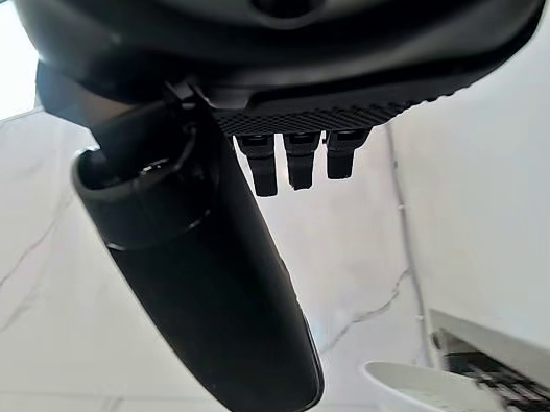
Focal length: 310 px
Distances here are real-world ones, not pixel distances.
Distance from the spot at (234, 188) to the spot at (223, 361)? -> approx. 1.6 inches
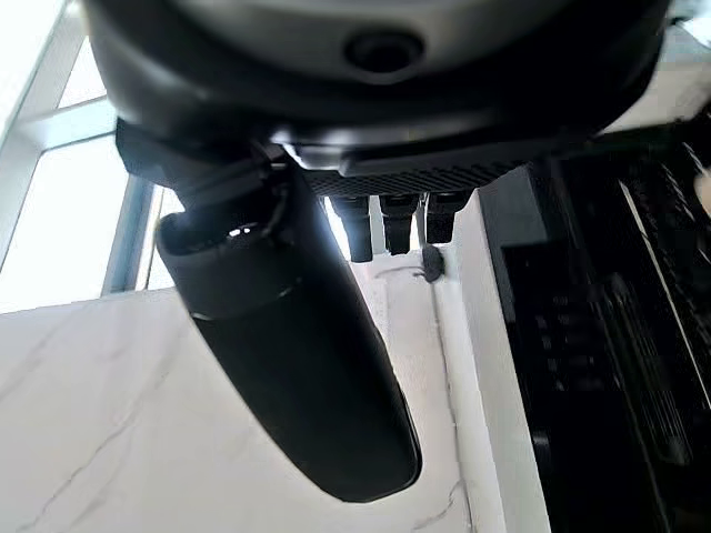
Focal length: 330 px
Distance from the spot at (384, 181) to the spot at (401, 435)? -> approx. 2.4 inches
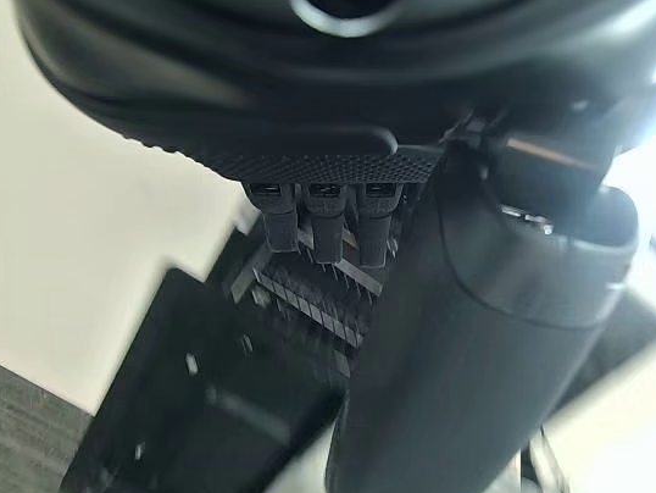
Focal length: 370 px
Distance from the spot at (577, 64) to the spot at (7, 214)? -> approx. 27.3 inches
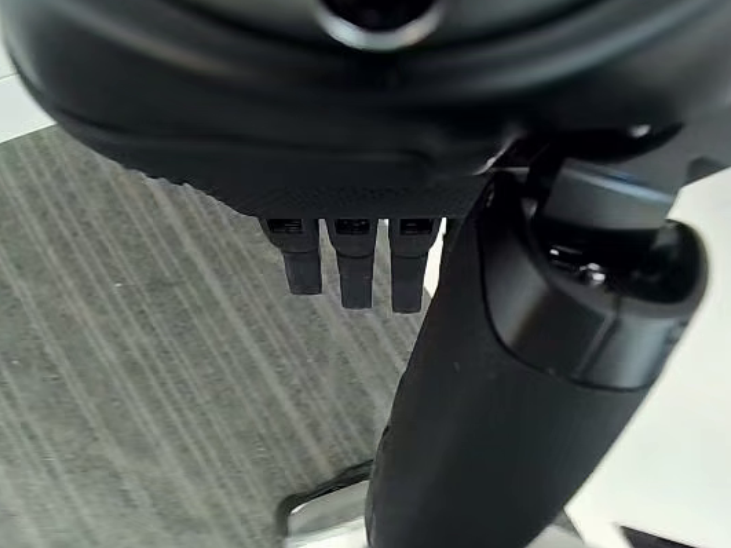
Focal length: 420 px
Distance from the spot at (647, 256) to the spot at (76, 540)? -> approx. 25.3 inches
